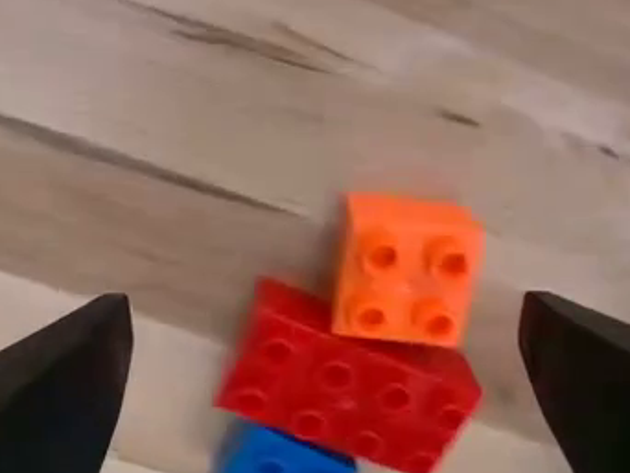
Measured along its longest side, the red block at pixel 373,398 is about 6.1 cm.
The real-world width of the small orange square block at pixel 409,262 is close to 3.2 cm.
